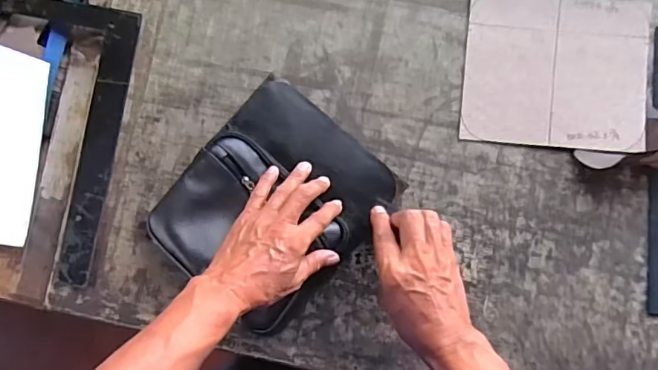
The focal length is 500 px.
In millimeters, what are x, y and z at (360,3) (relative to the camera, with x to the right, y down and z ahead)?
(33, -199, 561)

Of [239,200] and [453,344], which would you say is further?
[239,200]

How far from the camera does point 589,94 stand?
0.567 metres

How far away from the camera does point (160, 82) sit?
0.540m

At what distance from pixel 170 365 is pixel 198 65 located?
329 millimetres

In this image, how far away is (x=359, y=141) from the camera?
54.4 centimetres

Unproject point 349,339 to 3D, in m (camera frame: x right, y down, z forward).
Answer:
(0.020, 0.166, 0.529)

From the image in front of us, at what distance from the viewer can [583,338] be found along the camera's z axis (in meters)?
0.546

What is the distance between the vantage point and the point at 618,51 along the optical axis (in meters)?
0.575

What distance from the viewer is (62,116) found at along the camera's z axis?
0.547m

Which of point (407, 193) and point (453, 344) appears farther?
point (407, 193)

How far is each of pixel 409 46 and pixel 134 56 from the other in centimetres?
30.4

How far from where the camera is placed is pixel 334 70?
0.551m

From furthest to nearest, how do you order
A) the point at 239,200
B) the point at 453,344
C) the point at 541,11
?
the point at 541,11
the point at 239,200
the point at 453,344

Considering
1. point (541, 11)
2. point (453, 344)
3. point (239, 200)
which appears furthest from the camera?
point (541, 11)

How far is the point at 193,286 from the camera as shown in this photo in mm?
415

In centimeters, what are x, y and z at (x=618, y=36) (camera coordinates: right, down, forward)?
(30.9, -16.0, 57.6)

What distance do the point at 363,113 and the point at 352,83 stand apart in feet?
0.114

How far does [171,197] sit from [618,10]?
0.522 meters

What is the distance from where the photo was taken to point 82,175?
1.730 ft

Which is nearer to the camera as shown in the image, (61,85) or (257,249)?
(257,249)

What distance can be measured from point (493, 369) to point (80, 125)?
1.610ft

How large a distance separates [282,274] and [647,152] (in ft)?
1.309
